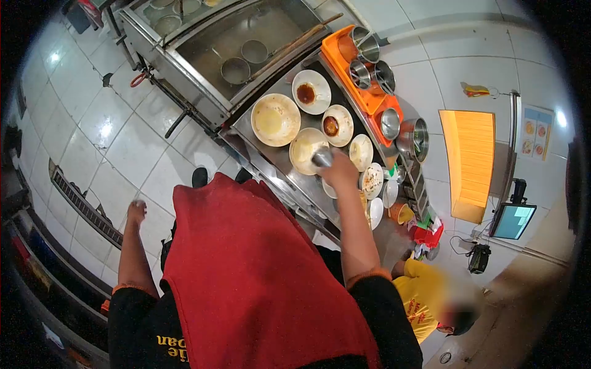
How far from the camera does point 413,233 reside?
1570 mm

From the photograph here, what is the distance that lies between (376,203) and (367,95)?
1.737ft

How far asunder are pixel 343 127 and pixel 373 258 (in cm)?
50.9

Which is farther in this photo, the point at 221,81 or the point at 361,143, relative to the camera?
the point at 361,143

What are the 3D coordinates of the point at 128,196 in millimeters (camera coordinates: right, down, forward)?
(-1289, 88, 1081)

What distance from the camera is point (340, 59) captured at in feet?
1.796

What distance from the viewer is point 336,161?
0.476 m

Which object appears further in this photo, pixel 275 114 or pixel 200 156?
pixel 200 156

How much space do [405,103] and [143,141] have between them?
163.1 cm

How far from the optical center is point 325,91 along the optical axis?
607mm

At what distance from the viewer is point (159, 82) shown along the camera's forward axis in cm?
68.6

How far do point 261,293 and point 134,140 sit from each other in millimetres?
1428

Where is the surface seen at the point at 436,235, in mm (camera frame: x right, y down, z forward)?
(1298, 451, 1291)

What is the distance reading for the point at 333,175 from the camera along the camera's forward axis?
462 millimetres

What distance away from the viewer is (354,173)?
1.533 feet

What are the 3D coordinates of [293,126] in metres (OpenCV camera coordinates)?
(0.006, -0.186, 0.579)

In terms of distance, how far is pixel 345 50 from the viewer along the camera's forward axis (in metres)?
0.530

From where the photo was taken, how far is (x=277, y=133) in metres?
0.571

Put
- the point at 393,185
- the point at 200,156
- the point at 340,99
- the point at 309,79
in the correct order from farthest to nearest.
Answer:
1. the point at 200,156
2. the point at 393,185
3. the point at 340,99
4. the point at 309,79

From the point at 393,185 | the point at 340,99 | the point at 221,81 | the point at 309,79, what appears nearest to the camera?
the point at 221,81

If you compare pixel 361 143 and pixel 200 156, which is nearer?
pixel 361 143

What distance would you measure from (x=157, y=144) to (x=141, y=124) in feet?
0.679

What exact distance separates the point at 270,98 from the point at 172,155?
0.994 m
